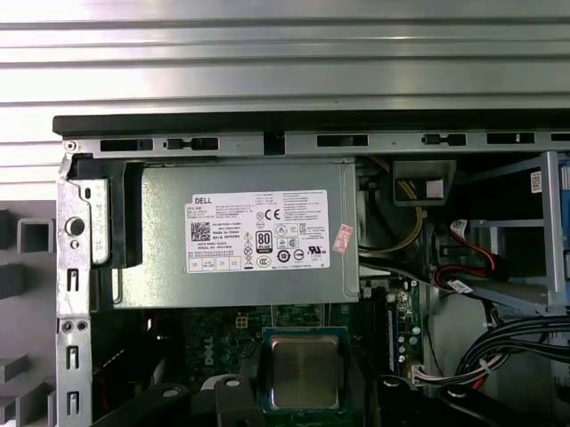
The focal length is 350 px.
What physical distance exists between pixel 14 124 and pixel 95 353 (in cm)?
28.5

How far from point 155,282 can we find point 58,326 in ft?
0.162

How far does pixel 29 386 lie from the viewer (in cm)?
33.0

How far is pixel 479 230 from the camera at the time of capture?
32.1cm

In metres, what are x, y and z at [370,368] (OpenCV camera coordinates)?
(0.031, 0.054, 0.125)

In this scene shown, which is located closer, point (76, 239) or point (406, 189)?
point (76, 239)

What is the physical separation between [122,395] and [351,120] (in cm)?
19.0

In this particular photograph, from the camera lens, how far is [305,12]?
0.358 metres

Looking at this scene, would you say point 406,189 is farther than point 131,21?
No

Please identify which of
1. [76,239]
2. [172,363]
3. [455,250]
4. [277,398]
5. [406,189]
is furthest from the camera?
[455,250]

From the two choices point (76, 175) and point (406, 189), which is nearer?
point (76, 175)

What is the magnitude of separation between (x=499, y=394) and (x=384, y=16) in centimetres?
40.6

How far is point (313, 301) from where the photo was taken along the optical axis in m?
0.192

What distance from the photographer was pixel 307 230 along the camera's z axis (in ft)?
0.632

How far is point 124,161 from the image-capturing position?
0.595 ft

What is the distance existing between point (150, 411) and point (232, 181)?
123 mm

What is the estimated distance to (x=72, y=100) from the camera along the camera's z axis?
34.6cm

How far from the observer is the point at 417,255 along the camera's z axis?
0.346m

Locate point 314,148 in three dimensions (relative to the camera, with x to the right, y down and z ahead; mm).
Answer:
(15, -37, 185)

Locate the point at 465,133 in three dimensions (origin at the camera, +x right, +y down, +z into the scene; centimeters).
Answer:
(9.7, -4.5, 18.8)

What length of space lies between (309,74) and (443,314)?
0.907ft

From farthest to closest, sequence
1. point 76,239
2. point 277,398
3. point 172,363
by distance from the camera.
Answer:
point 172,363 → point 76,239 → point 277,398

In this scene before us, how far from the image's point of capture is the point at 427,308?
0.344 m
